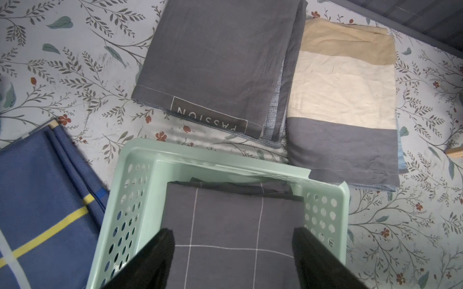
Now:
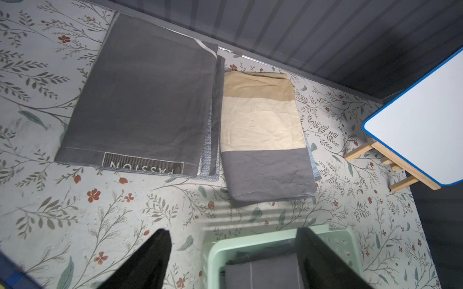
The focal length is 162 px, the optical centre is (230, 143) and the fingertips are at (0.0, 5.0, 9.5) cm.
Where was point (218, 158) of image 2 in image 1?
[283, 124]
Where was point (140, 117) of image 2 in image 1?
[208, 64]
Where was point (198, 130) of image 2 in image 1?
[267, 87]
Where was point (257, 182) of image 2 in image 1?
[326, 159]
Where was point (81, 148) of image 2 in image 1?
[154, 89]
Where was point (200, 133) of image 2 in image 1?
[268, 91]
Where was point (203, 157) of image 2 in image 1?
[268, 119]
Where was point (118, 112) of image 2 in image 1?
[188, 56]
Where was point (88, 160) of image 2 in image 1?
[158, 102]
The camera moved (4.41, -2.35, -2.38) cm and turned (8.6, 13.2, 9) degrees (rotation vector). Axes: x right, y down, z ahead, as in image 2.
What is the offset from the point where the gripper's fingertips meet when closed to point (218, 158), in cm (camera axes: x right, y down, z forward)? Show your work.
Match in image 1: (283, 124)
Lens distortion: small
With the camera's turn undone = (283, 124) rotated by (-8.6, -13.2, -9) degrees = (242, 144)
Disparity in x = 242 - 218 = 24 px
Pixels from centre = 242 - 230 = 12 px
Depth = (focal length * move right - pixels from centre * move ahead) / disparity = (162 * 4.41 - 12 * (-2.38)) / 24 = (714.42 - (-28.56)) / 24 = 742.98 / 24 = 31.0 cm
Right of the camera ≈ -2.3 cm
Down from the camera ≈ 2.6 cm
Offset = (right, down, depth) - fingertips = (-2.3, 2.6, 31.0) - (0.0, 5.0, 9.5) = (-2.3, -2.4, 21.5) cm
Would closing now pinch that exact spot? no
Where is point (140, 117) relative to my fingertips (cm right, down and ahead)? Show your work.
Match in image 1: (208, 64)
Lens distortion: small, but non-square pixels can throw off triangulation
Depth ≈ 26.4 cm
Right of the camera ≈ -14.7 cm
Down from the camera ≈ -4.0 cm
Offset = (right, down, depth) - fingertips = (-14.7, -4.0, 26.4) - (0.0, 5.0, 9.5) = (-14.7, -9.0, 16.9) cm
Would closing now pinch that exact spot? no
